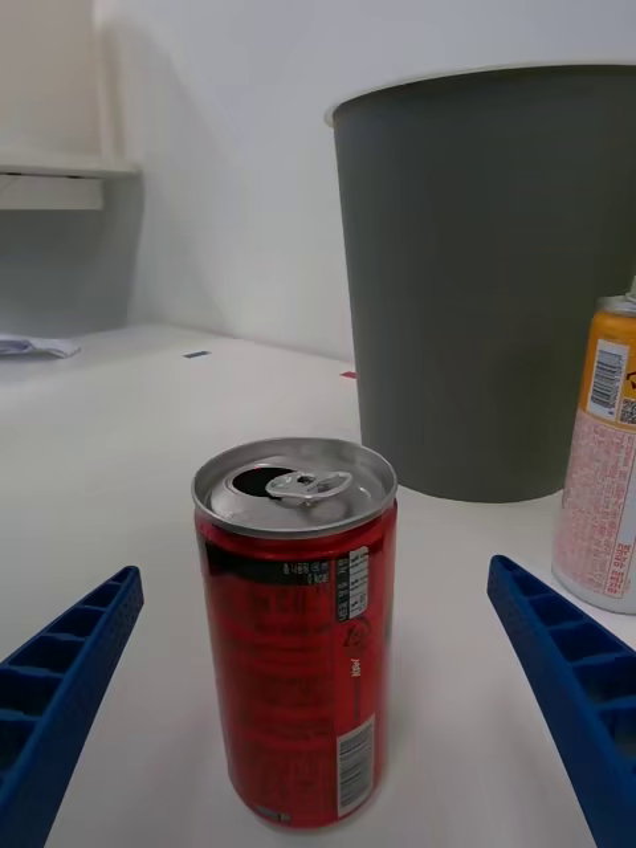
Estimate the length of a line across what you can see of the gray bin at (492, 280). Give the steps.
Real size ≈ 22.6 cm
Opposite edges: (483, 72), (494, 503)
Size in the image = sqrt((494 - 483)^2 + (503 - 72)^2) = 431 px
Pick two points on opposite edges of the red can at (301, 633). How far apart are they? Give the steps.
Real size ≈ 4.6 cm
Opposite edges: (211, 633), (390, 633)
Size in the image = 390 - 211 = 179 px
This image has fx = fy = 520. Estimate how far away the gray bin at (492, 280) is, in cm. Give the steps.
Distance from the camera = focal length * real size / size in the image = 520 * 22.6 / 431 = 27.3 cm
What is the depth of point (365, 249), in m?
0.305
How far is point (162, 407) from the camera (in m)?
0.505
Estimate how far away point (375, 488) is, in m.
0.128
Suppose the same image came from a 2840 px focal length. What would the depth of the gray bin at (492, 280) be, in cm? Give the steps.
Distance from the camera = focal length * real size / size in the image = 2840 * 22.6 / 431 = 148.9 cm
